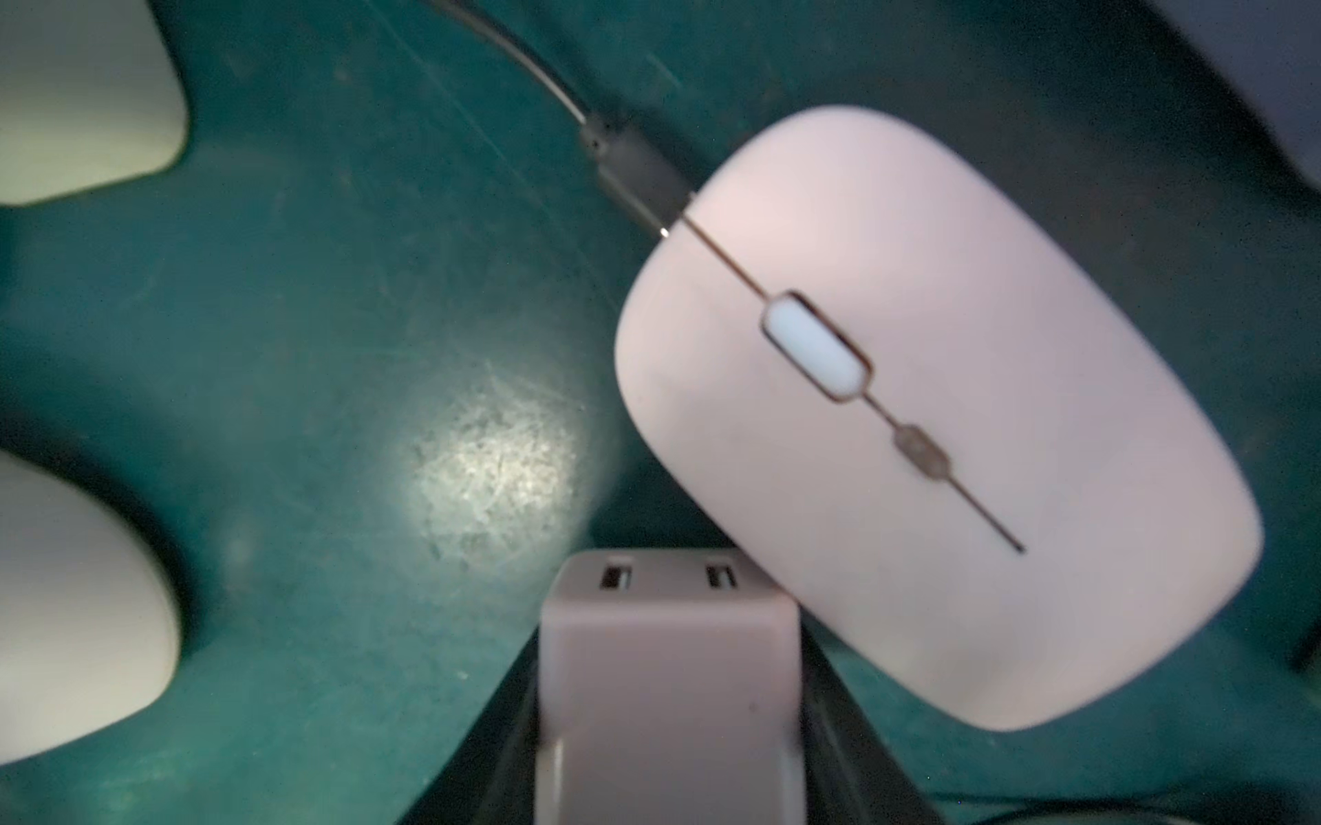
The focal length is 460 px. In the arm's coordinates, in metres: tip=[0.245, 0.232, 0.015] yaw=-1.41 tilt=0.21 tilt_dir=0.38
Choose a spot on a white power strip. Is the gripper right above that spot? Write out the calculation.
White power strip: pixel (671, 654)
Spot straight below the gripper: (661, 658)
Gap right in the picture: about 0.002 m
Gap up in the picture: about 0.020 m
Picture right, in the arm's axes = (cos(yaw), sin(yaw)) = (cos(-1.41), sin(-1.41)) = (0.160, -0.987)
Picture up, in the arm's axes = (-sin(yaw), cos(yaw)) = (0.987, 0.160)
Move = gap right * picture right + gap up * picture up = 0.002 * (0.160, -0.987) + 0.020 * (0.987, 0.160) = (0.020, 0.001) m
Target = tip + move = (0.245, 0.232) + (0.020, 0.001) = (0.265, 0.233) m
Distance to move = sqrt(0.020^2 + 0.001^2) = 0.02002 m
Lined up (within 0.02 m)? 0.02002 >= 0.02, so no
